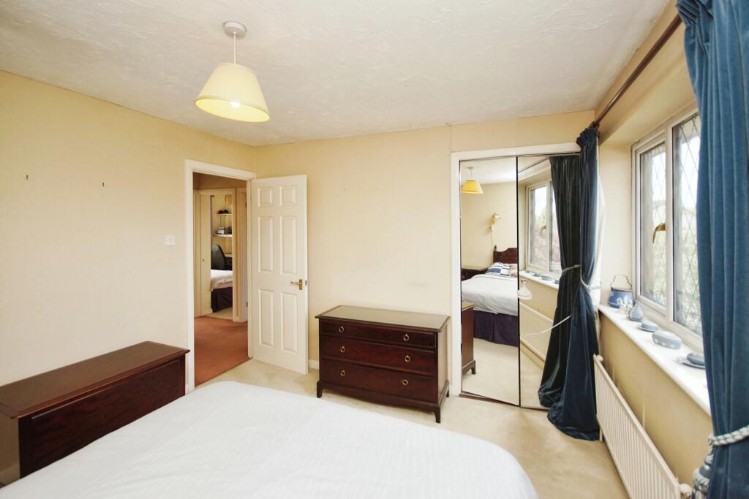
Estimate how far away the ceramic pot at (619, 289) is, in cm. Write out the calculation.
Edge pixels: (620, 274), (620, 308)
Real size ≈ 26.0 cm
Apparent size = 308 - 274 = 34 px
Focal length ≈ 310 px
Depth = focal length * real size / apparent size = 310 * 26.0 / 34 = 237.1 cm
